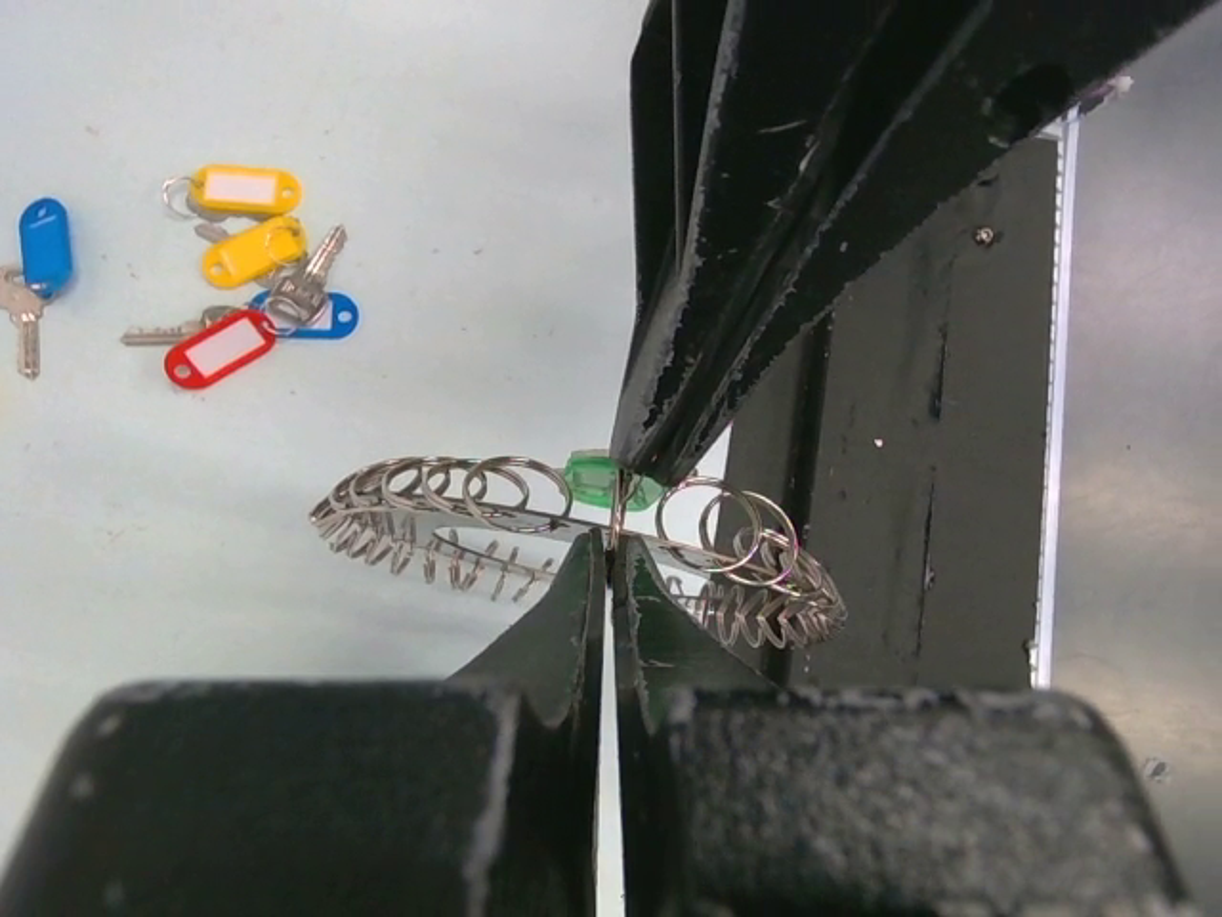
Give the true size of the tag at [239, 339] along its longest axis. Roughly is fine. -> 48 mm
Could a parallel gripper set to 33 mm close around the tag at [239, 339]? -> yes
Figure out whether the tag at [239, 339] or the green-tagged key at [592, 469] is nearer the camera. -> the green-tagged key
